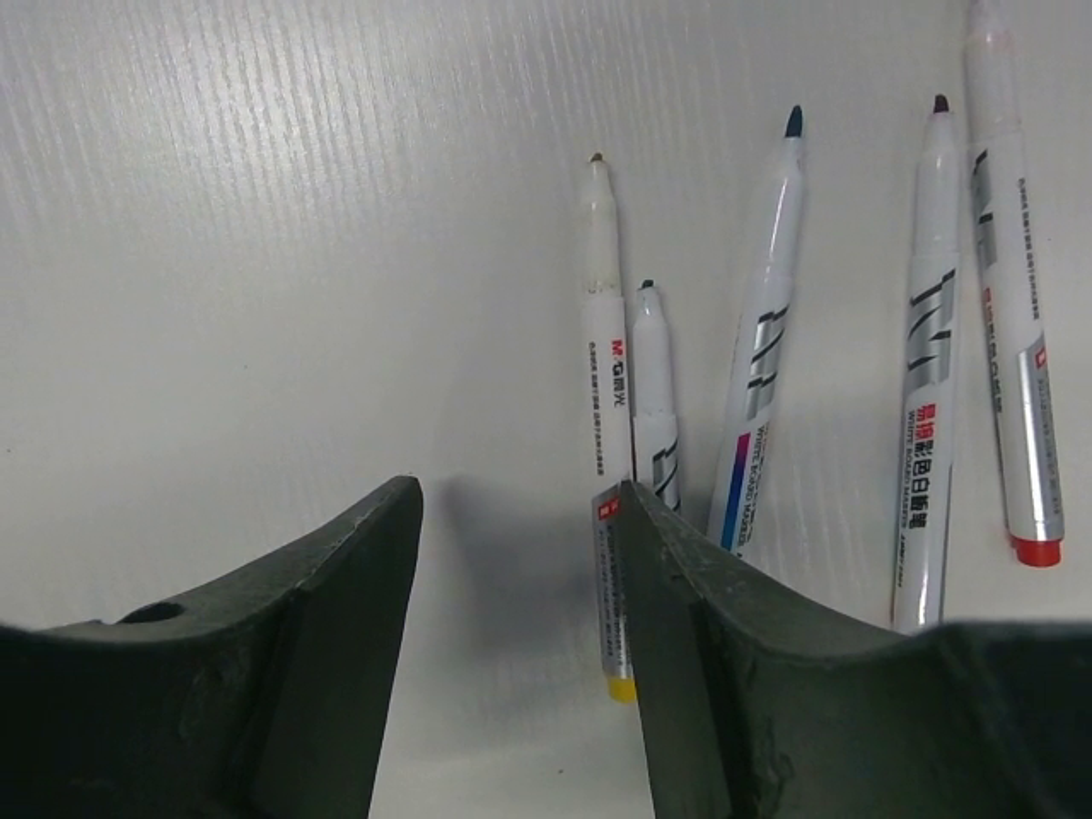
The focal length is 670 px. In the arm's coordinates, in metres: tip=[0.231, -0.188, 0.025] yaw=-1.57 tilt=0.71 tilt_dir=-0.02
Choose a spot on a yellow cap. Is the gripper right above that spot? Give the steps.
Yellow cap: at (616, 690)
Where the gripper would land: (549, 483)
Error right in the image ≈ 0.017 m
Error up in the image ≈ -0.054 m
Image right, in the arm's axes = (cos(yaw), sin(yaw)) = (cos(-1.57), sin(-1.57)) = (0.001, -1.000)
Image up, in the arm's axes = (-sin(yaw), cos(yaw)) = (1.000, 0.001)
Move = error right * image right + error up * image up = 0.017 * (0.001, -1.000) + (-0.054) * (1.000, 0.001) = (-0.054, -0.017) m
Goal = tip + move = (0.231, -0.188) + (-0.054, -0.017) = (0.177, -0.205) m
Distance to move = sqrt((-0.054)^2 + (-0.017)^2) = 0.057 m
Lined up (within 0.02 m)? 0.057 >= 0.02, so no
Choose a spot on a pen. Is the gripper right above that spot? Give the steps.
Pen: at (1021, 410)
Where the gripper would land: (549, 483)
Error right in the image ≈ 0.107 m
Error up in the image ≈ 0.019 m
Image right, in the arm's axes = (cos(yaw), sin(yaw)) = (cos(-1.57), sin(-1.57)) = (0.001, -1.000)
Image up, in the arm's axes = (-sin(yaw), cos(yaw)) = (1.000, 0.001)
Move = error right * image right + error up * image up = 0.107 * (0.001, -1.000) + 0.019 * (1.000, 0.001) = (0.019, -0.107) m
Goal = tip + move = (0.231, -0.188) + (0.019, -0.107) = (0.250, -0.295) m
Distance to move = sqrt(0.019^2 + (-0.107)^2) = 0.109 m
Lined up (within 0.02 m)? 0.109 >= 0.02, so no
